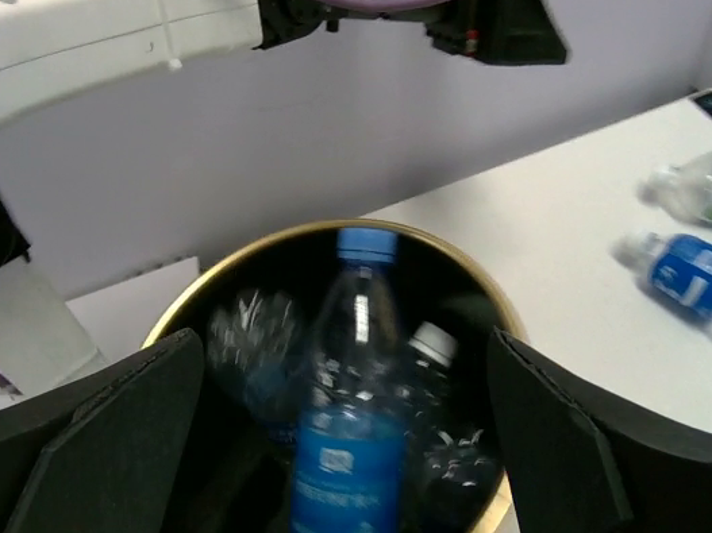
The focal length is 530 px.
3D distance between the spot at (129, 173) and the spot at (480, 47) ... 418 millimeters
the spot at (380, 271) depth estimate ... 311 millimeters
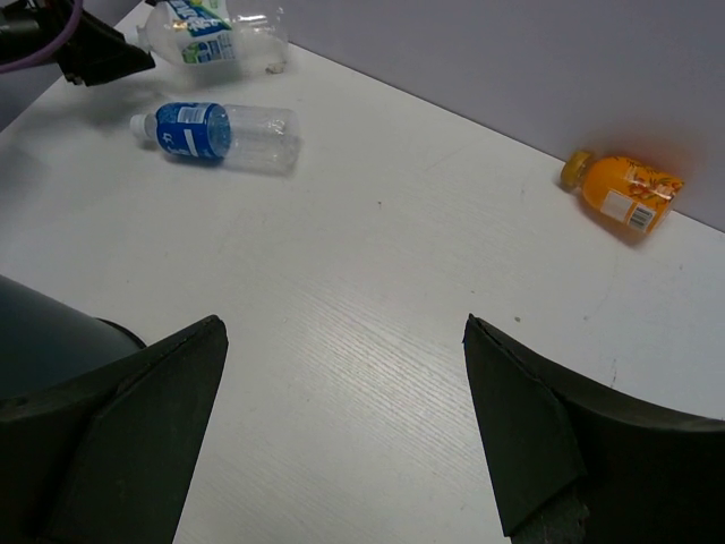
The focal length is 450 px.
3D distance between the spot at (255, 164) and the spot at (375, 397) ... 325 millimeters
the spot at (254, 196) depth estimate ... 546 millimeters
